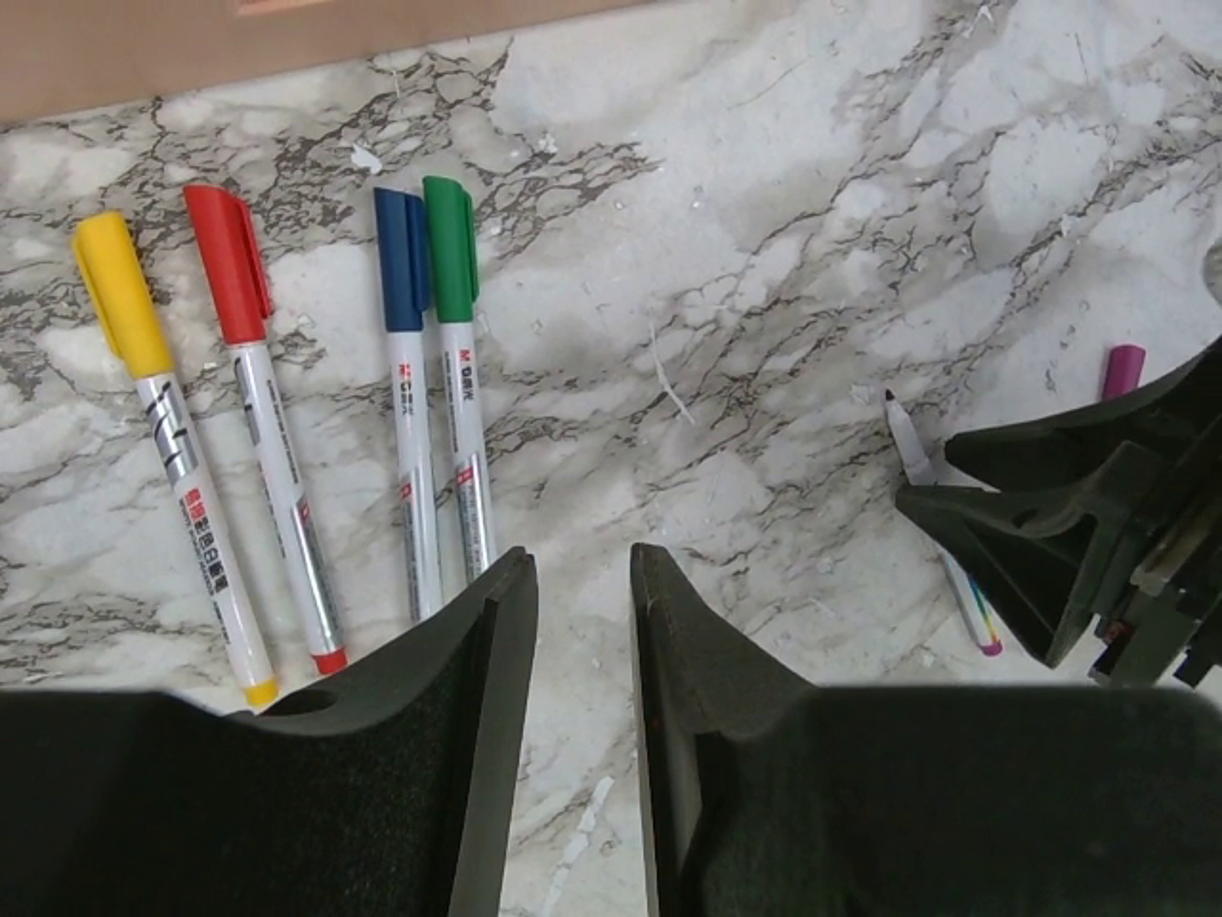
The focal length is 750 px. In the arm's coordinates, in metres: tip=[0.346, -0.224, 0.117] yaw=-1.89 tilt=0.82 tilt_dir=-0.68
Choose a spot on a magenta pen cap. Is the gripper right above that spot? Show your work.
Magenta pen cap: at (1121, 365)
Going straight down, the gripper lands at: (489, 494)
Error right in the picture ~ 0.279 m
Error up in the picture ~ 0.041 m
Picture right, in the arm's axes = (cos(yaw), sin(yaw)) = (cos(-1.89), sin(-1.89)) = (-0.314, -0.949)
Picture up, in the arm's axes = (-sin(yaw), cos(yaw)) = (0.949, -0.314)
Move = error right * picture right + error up * picture up = 0.279 * (-0.314, -0.949) + 0.041 * (0.949, -0.314) = (-0.049, -0.278) m
Goal = tip + move = (0.346, -0.224) + (-0.049, -0.278) = (0.297, -0.502) m
Distance to move = sqrt((-0.049)**2 + (-0.278)**2) = 0.282 m
Lined up (within 0.02 m)? 0.282 >= 0.02, so no
